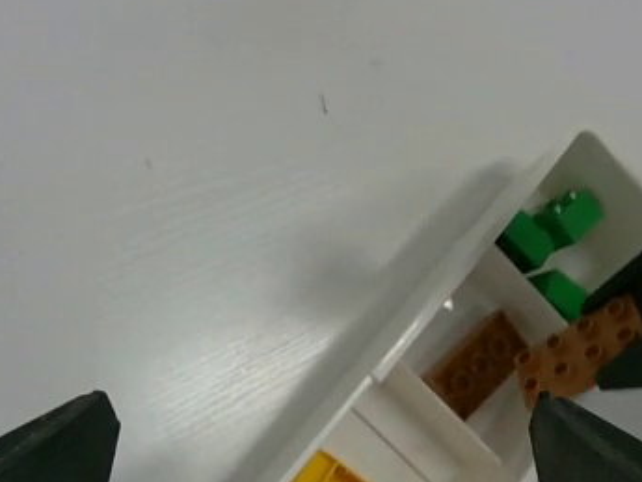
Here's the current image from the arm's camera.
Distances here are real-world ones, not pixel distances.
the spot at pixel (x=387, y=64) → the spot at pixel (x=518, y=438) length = 22.8 cm
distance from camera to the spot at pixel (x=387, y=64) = 44.2 cm
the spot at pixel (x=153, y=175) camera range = 37.4 cm
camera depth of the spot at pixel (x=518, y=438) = 37.4 cm
